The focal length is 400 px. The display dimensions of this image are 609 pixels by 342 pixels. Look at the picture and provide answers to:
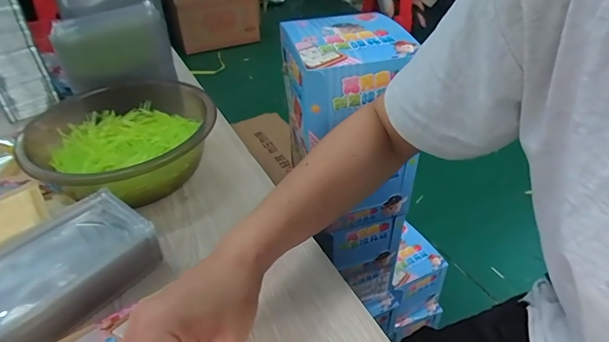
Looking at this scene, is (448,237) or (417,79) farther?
(448,237)

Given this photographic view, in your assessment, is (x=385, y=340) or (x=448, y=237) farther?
(x=448, y=237)

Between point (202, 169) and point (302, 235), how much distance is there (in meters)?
0.223

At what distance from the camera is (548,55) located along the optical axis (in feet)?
0.712

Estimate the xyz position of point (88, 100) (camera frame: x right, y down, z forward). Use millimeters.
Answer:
(-306, -101, 570)

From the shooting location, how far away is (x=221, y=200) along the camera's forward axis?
1.570 feet

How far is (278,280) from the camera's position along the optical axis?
380 millimetres

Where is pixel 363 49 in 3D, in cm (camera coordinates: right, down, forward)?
(6.8, -14.2, 46.5)

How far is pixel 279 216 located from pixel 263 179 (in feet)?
0.652

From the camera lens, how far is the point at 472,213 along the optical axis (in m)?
1.195

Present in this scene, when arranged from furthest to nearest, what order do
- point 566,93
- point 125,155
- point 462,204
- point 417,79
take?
point 462,204
point 125,155
point 417,79
point 566,93

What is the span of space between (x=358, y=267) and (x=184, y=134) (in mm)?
356

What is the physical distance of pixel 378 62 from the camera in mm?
450

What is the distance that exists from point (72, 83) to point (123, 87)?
0.244ft

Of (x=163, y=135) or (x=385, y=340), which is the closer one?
(x=385, y=340)

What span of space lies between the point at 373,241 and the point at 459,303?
0.689 metres

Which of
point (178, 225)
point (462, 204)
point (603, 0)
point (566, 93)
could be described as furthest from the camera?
point (462, 204)

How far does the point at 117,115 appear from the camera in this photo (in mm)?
562

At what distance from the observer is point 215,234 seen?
1.435 ft

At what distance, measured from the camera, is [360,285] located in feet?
2.387

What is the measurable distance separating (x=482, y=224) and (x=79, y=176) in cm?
111.7

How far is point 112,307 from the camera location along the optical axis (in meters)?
0.369

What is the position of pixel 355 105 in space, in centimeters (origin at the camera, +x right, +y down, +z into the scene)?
(6.0, -7.8, 47.2)
